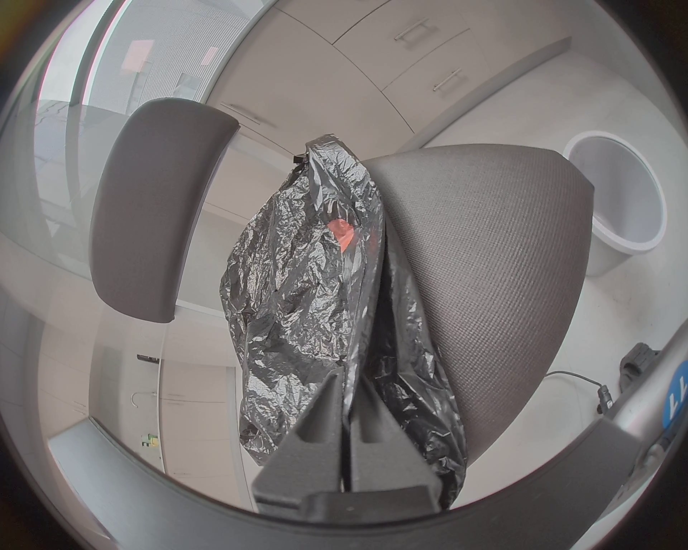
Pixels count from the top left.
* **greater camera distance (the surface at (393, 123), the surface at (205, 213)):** The surface at (205, 213).
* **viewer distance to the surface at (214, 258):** 62cm.
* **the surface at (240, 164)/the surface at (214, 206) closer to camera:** The surface at (240, 164).
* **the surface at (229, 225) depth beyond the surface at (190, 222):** 50cm.
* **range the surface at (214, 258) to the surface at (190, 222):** 45cm.
